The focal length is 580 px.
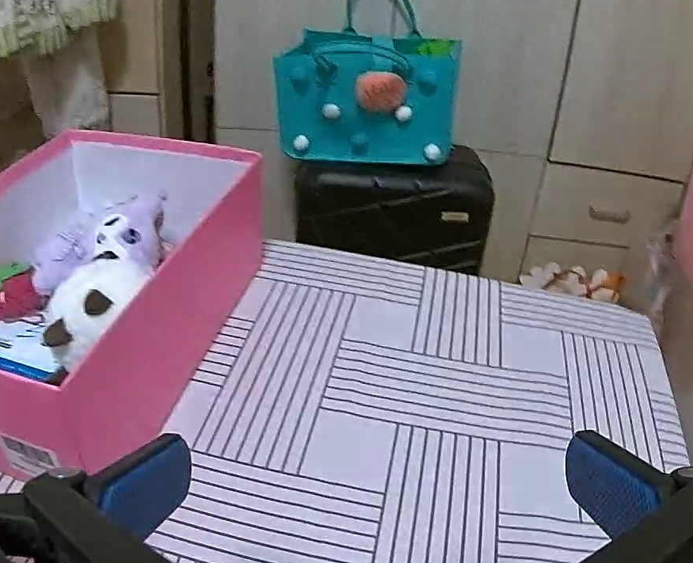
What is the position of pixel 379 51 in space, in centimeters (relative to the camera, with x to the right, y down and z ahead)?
(4.5, -32.7, 79.5)

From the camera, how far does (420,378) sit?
428mm

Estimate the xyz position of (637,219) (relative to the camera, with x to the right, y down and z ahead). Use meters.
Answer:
(0.663, -0.147, 1.231)

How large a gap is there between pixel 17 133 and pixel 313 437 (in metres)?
1.320

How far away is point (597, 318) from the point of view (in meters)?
0.505

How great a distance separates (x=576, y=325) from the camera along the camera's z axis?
0.493 meters

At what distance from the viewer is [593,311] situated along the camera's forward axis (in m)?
0.514

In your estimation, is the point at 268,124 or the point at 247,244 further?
the point at 268,124

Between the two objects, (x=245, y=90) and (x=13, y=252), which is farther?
(x=245, y=90)

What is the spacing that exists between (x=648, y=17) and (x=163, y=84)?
104.9cm

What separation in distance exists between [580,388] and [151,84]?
3.851 feet

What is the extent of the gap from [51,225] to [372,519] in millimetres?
393

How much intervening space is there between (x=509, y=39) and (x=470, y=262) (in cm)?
44.0

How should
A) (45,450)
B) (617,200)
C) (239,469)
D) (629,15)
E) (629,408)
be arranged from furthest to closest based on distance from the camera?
(617,200) → (629,15) → (629,408) → (239,469) → (45,450)

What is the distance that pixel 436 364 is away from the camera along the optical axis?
443 mm

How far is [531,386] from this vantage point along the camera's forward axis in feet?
1.400

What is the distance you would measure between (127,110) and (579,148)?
102.7 cm

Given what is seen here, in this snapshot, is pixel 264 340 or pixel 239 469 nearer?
pixel 239 469

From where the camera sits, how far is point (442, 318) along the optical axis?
48.8 centimetres

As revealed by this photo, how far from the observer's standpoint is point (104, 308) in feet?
1.084

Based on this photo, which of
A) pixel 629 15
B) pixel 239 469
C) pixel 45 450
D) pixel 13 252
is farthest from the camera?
pixel 629 15

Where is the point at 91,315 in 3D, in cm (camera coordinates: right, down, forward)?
(-15.2, 1.9, 32.8)

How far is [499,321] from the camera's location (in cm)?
49.1
